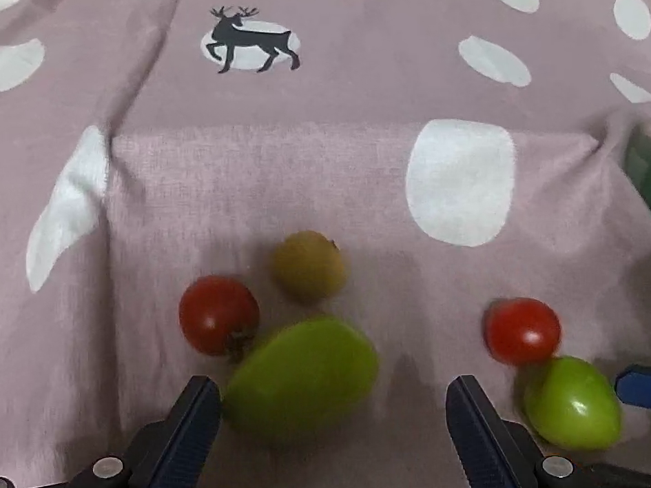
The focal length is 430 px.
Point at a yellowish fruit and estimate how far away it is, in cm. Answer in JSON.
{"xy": [308, 267], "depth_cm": 15.2}
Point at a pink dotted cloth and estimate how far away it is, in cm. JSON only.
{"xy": [272, 160], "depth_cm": 17.1}
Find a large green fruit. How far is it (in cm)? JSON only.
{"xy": [303, 380], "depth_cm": 11.7}
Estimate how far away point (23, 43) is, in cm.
22.3
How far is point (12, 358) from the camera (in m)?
0.125
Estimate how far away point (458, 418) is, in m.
0.105
